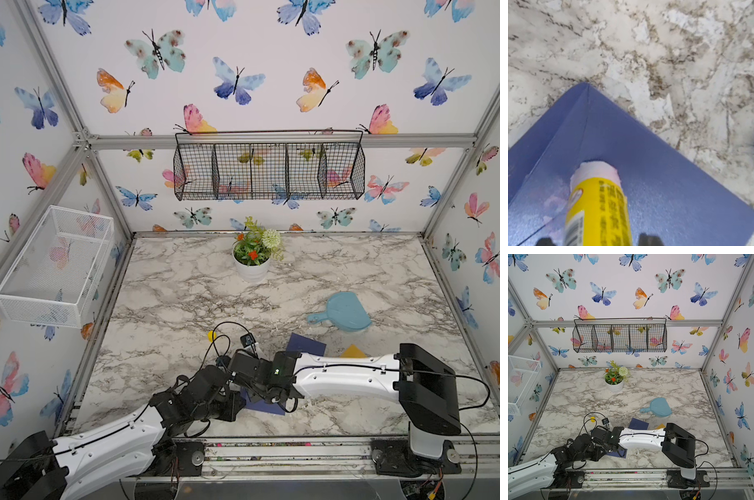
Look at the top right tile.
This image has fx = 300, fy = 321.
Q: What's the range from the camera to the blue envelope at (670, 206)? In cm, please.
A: 15.7
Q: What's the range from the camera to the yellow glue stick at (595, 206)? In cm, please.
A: 9.5
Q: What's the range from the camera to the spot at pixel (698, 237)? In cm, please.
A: 16.2
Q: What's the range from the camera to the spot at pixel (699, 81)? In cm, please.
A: 15.9
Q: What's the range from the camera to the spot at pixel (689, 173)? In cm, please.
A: 15.7
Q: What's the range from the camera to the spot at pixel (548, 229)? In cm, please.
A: 15.1
